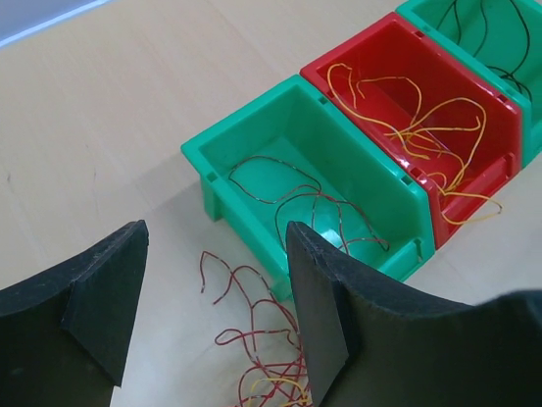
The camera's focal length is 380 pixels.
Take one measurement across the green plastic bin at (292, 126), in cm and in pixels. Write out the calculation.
True size ≈ 12.6 cm
Edge pixels: (250, 248), (374, 144)
Size in the image = √((374 - 250)² + (248 - 144)²) = 162 px
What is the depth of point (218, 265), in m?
0.327
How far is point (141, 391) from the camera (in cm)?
28.5
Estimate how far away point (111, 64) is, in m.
0.414
